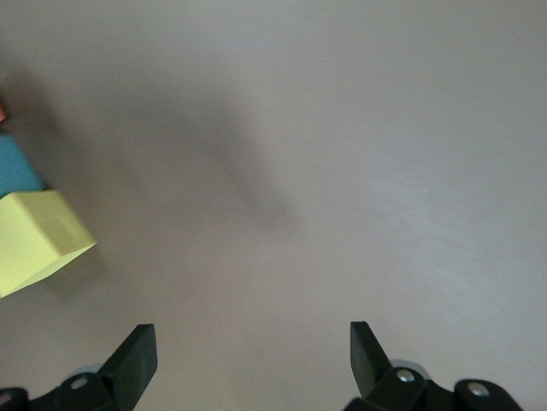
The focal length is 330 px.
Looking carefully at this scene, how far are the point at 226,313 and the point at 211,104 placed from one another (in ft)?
0.641

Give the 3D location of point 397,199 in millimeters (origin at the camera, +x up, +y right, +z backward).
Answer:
(6, 107, -288)

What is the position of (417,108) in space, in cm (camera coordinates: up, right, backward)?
(8.2, 11.8, -27.4)

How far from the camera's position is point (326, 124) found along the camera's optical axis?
0.283 metres

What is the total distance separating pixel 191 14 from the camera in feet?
0.908

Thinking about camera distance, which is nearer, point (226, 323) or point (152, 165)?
point (152, 165)

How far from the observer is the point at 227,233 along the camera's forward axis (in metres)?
0.307

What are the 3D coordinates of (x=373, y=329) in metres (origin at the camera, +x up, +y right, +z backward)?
(-0.115, 0.092, -0.310)

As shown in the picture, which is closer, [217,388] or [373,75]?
[373,75]

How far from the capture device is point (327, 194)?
29.3cm

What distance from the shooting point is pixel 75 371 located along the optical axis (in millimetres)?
345

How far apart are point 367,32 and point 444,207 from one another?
161 mm

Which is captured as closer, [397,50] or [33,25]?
[397,50]

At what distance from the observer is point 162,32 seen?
28.1 centimetres

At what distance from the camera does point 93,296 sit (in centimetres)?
32.9

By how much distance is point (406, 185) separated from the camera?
0.285 metres

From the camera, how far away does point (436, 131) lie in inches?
10.85

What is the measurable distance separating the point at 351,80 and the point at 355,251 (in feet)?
0.486

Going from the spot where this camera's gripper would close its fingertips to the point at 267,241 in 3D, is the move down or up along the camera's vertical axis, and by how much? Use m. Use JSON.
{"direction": "up", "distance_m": 0.028}

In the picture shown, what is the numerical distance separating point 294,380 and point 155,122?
11.03 inches

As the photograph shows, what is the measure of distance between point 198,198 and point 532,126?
0.949 ft

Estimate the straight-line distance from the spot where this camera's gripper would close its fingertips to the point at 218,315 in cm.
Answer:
17.0

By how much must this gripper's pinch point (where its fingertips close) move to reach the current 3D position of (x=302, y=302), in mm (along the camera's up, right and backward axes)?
(-31, 36, -149)

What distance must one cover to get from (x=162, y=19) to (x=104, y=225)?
19.4 cm

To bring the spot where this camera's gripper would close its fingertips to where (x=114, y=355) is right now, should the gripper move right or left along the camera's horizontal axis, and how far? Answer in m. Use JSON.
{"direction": "left", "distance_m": 0.048}
